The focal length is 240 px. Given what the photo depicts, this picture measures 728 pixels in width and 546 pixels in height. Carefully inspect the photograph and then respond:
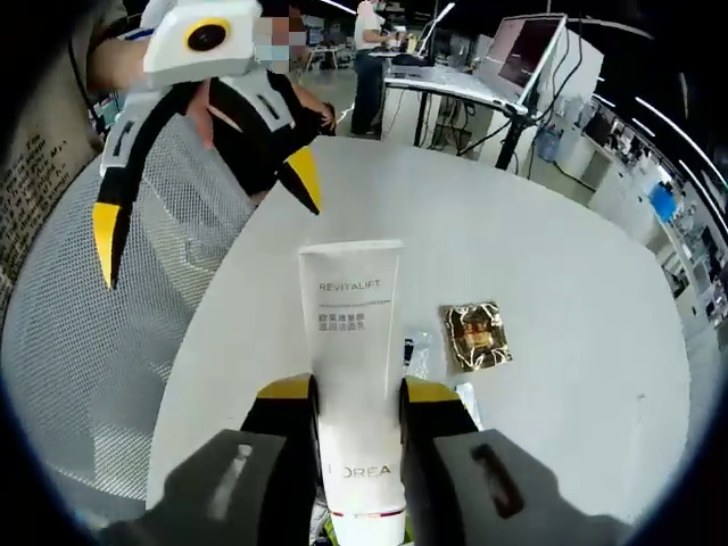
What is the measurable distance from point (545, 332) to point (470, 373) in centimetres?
10.7

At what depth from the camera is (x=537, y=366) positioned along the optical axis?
0.559 feet

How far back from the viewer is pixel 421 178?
12.90 inches

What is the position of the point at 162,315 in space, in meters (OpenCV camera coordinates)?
(-0.265, 0.058, 0.231)

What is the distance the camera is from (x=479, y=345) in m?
0.183

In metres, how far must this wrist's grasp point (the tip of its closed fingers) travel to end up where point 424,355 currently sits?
0.066

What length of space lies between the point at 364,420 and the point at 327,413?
0.059 ft

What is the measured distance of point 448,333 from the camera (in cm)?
19.1

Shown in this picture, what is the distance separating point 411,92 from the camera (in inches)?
50.11

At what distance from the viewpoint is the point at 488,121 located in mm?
1387

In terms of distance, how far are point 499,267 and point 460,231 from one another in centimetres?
6.4

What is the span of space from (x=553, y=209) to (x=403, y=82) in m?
0.349

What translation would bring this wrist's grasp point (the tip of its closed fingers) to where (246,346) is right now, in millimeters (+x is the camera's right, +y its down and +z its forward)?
(-107, 6, 48)

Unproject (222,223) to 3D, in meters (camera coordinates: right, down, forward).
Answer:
(-0.172, -0.060, 0.255)

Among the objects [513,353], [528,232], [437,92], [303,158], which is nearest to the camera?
[303,158]

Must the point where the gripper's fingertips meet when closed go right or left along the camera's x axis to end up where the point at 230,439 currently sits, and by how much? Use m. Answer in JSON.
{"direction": "left", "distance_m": 0.049}

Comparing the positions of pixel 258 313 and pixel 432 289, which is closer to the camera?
pixel 258 313

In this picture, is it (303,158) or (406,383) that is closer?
(406,383)

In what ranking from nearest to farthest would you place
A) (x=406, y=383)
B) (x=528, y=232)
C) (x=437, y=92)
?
(x=406, y=383) → (x=528, y=232) → (x=437, y=92)

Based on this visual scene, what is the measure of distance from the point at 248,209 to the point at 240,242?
0.193ft

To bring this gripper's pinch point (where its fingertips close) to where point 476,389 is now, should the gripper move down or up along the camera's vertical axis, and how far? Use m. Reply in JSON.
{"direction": "down", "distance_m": 0.040}

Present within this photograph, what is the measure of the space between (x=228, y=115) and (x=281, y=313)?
171mm

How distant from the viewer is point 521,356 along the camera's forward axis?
0.582ft

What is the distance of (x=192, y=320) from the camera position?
183mm

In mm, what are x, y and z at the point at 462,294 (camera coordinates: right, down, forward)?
(96, 21, 216)

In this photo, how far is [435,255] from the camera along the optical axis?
0.794 ft
